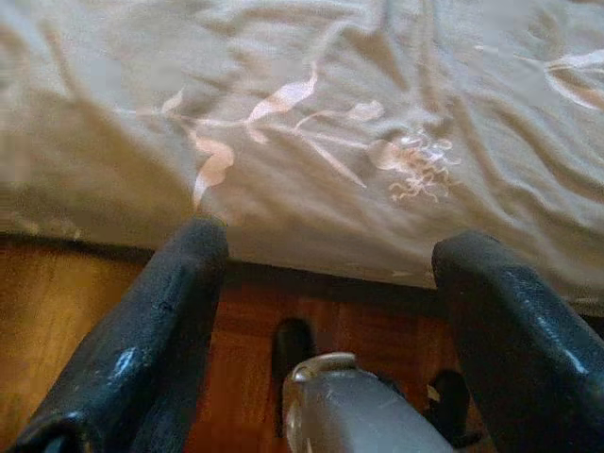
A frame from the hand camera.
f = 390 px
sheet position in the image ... <359, 113>
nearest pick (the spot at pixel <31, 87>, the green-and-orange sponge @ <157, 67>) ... Not visible
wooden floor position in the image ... <57, 312>
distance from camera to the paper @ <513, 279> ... Paper not found
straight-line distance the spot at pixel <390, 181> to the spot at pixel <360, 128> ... 4.6 centimetres
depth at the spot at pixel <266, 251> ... 32.0 centimetres
